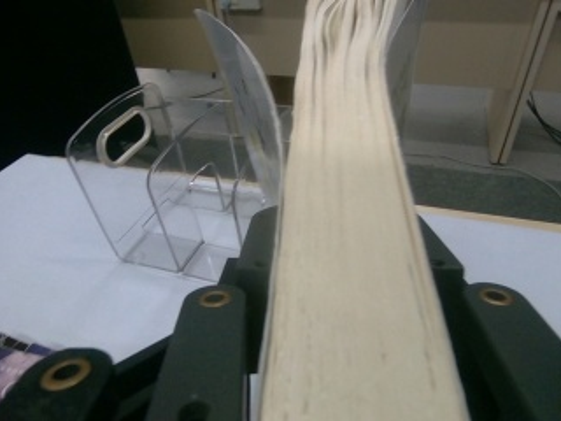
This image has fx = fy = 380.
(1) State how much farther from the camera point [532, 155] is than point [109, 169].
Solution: 47.5 in.
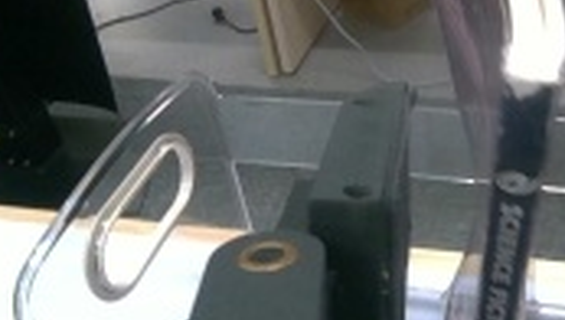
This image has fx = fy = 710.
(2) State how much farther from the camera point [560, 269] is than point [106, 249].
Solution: 2.9 in.
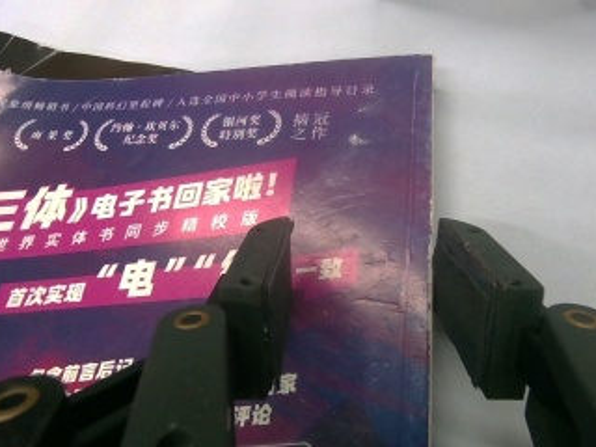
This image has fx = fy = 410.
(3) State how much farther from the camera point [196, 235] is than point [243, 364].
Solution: 1.4 in.
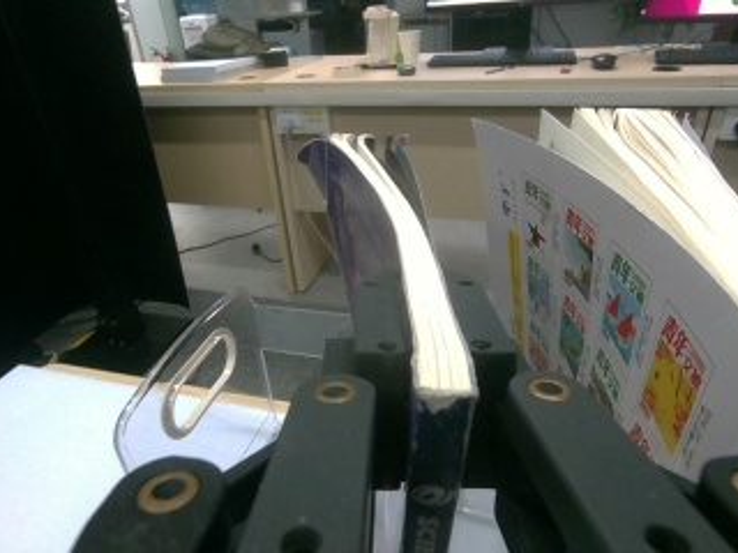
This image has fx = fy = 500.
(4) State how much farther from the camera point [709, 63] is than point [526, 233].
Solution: 42.9 in.
